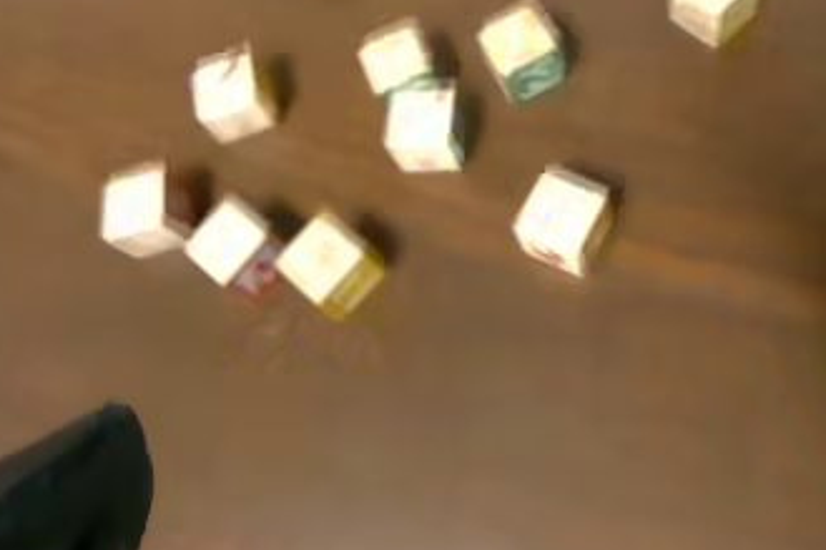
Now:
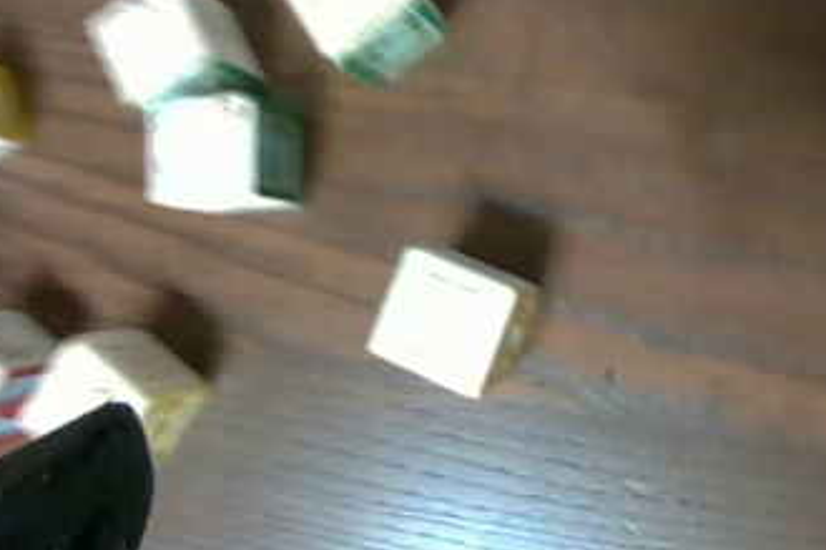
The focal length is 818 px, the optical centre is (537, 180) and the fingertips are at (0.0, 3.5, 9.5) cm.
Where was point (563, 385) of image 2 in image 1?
[624, 277]
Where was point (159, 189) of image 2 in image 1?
[390, 137]
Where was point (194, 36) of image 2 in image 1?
[422, 57]
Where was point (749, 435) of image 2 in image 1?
[743, 307]
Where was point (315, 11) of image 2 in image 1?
[498, 49]
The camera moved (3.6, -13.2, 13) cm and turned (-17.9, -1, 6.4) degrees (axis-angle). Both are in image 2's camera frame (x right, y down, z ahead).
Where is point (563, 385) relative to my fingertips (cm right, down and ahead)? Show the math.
Same point in image 1: (624, 277)
Lens distortion: small
Without the rotation = (624, 277) rotated by (17.9, 1, -6.4) degrees = (636, 8)
Disparity in y = 8 - 385 = -377 px
Pixels from centre = 8 - 180 = -172 px
Depth = (focal length * move down - pixels from centre * move ahead) / disparity = (818 * (-13.2) - (-172) * 13) / (-377) = (-10797.6 - (-2236)) / (-377) = -8561.6 / (-377) = 22.7 cm
Right of the camera = (x - centre x) * depth / focal length = (563 - 537) * 22.7 / 818 = 0.7 cm
Down from the camera = (y - centre y) * depth / focal length = (385 - 180) * 22.7 / 818 = 5.7 cm
From the fingertips = (right, down, depth) - fingertips = (0.7, 5.7, 22.7) - (0.0, 3.5, 9.5) = (0.7, 2.2, 13.2) cm
Between the fingers? no
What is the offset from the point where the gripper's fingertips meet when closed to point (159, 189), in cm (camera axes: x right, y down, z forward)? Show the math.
Same point in image 1: (390, 137)
Lens distortion: small
Without the rotation = (390, 137) rotated by (17.9, 1, -6.4) degrees = (377, -114)
Disparity in y = -114 - 189 = -303 px
Pixels from centre = -114 - 180 = -294 px
Depth = (focal length * move down - pixels from centre * move ahead) / disparity = (818 * (-13.2) - (-294) * 13) / (-303) = (-10797.6 - (-3822)) / (-303) = -6975.6 / (-303) = 23.0 cm
Right of the camera = (x - centre x) * depth / focal length = (159 - 537) * 23.0 / 818 = -10.6 cm
Down from the camera = (y - centre y) * depth / focal length = (189 - 180) * 23.0 / 818 = 0.3 cm
From the fingertips = (right, down, depth) - fingertips = (-10.6, 0.3, 23.0) - (0.0, 3.5, 9.5) = (-10.6, -3.2, 13.5) cm
Between the fingers? no
